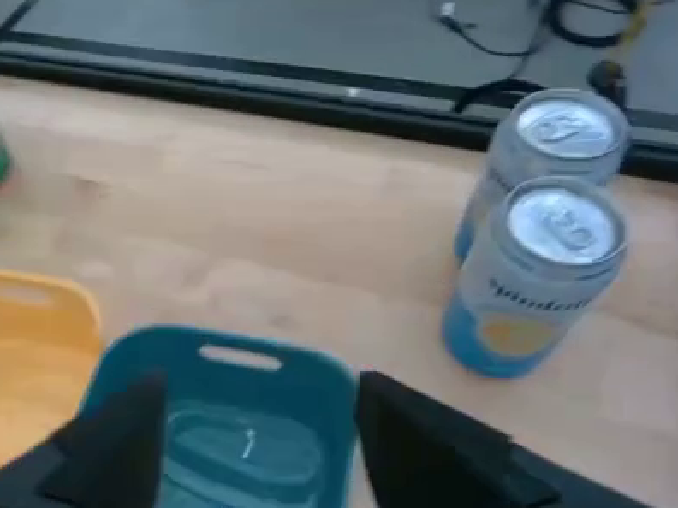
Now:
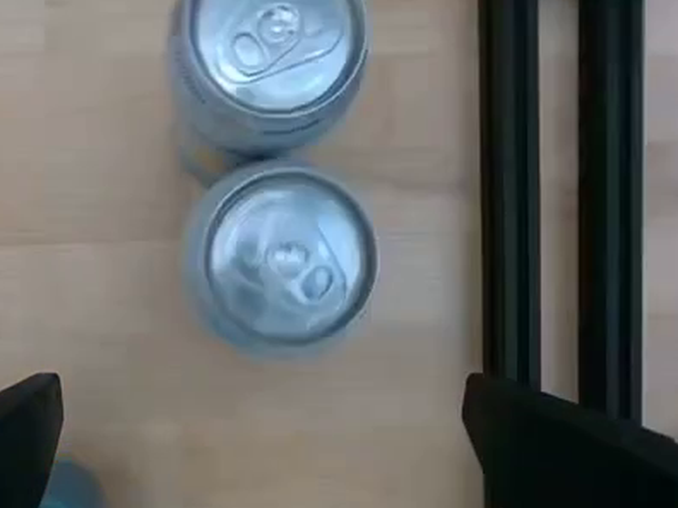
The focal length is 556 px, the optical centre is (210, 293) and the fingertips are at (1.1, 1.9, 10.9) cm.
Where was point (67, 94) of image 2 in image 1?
[387, 214]
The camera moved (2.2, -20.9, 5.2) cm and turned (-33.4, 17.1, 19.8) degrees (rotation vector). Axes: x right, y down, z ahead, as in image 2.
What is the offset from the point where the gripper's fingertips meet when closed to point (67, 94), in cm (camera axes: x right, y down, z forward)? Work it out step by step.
Same point in image 1: (387, 214)
Lens distortion: small
Corrected for the turn = (387, 214) rotated by (33.4, -17.1, -19.8) degrees = (127, -227)
Parallax in y = -227 − 94 = -321 px
Pixels from centre = -227 − 293 = -520 px
Depth = (focal length × move down − pixels from centre × move ahead) / parallax = (556 × (-20.9) − (-520) × 5.2) / (-321) = (-11620.4 − (-2704)) / (-321) = -8916.4 / (-321) = 27.8 cm
Right of the camera = (x − centre x) × depth / focal length = (67 − 210) × 27.8 / 556 = -7.2 cm
Down from the camera = (y − centre y) × depth / focal length = (94 − 293) × 27.8 / 556 = -9.9 cm
From the fingertips = (right, down, depth) − fingertips = (-7.2, -9.9, 27.8) − (1.1, 1.9, 10.9) = (-8.3, -11.8, 16.9) cm
Would the fingertips close on that exact spot? no
